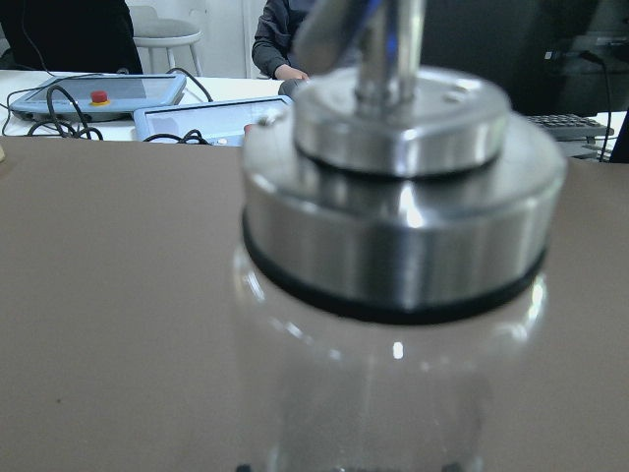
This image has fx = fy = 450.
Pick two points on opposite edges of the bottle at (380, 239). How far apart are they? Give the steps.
Real size ≈ 24.1 cm
Endpoints: (243, 227), (543, 254)
Size in the image = √((543 - 243)² + (254 - 227)²) = 301 px
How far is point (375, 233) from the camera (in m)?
0.280
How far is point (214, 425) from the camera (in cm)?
22.3
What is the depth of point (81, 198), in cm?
40.9
